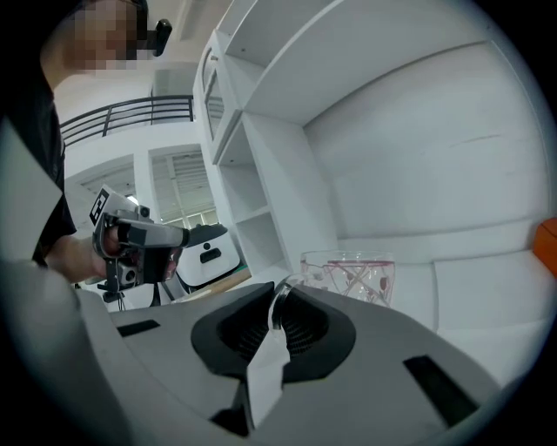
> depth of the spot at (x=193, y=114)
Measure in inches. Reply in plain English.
The estimated depth of the spot at (x=193, y=114) from the camera is 65.3 in.
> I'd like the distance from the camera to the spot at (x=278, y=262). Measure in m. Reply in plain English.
In camera coordinates, the spot at (x=278, y=262) has a depth of 0.577 m.
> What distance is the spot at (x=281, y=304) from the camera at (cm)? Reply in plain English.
The distance from the camera to the spot at (x=281, y=304) is 9.7 cm.
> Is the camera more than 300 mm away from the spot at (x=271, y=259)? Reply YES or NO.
YES
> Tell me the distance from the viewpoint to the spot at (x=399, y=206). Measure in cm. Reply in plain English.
The camera is separated from the spot at (x=399, y=206) by 27.2 cm.
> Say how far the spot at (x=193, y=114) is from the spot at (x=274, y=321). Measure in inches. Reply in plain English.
The spot at (x=274, y=321) lies at a distance from the spot at (x=193, y=114) of about 113.5 in.
